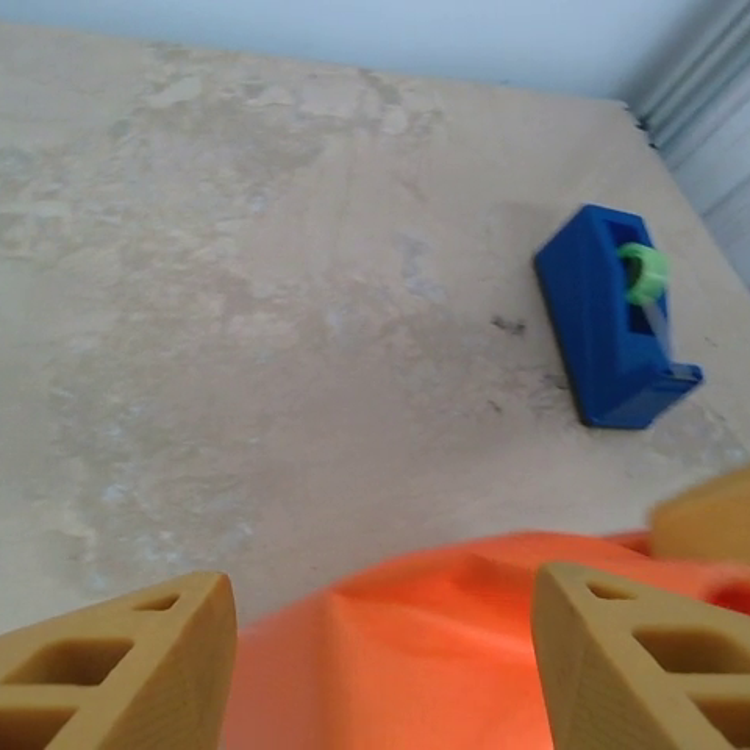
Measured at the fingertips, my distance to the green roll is 386 mm.
